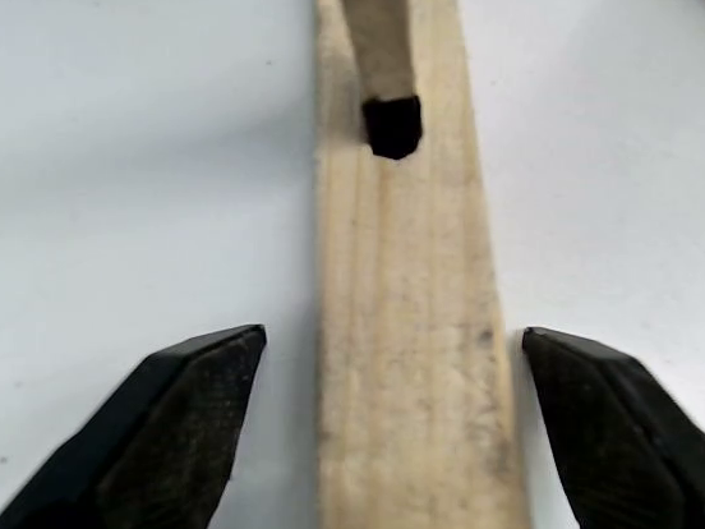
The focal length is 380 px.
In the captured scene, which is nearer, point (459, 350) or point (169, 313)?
point (459, 350)

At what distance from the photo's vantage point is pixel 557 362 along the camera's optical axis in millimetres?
73

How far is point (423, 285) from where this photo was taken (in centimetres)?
8.3

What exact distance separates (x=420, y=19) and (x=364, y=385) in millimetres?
99

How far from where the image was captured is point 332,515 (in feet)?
0.22

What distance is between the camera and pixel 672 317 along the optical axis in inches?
3.63

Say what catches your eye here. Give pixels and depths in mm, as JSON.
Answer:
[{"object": "loose leg", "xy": [405, 349], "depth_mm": 78}]

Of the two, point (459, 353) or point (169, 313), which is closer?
point (459, 353)

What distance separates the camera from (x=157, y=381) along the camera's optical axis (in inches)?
2.55

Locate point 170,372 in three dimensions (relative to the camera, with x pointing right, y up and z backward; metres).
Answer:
(-0.030, -0.018, -0.066)

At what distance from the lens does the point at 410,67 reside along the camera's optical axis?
0.267 feet

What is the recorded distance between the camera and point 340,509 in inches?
2.65

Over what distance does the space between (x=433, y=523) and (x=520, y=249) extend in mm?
71

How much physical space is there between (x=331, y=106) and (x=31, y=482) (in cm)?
9.4

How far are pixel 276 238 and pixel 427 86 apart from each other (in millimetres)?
57

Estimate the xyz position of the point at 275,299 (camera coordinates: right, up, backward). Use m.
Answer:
(-0.020, -0.010, -0.104)

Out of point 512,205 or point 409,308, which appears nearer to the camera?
point 409,308

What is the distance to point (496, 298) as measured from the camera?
8.2cm
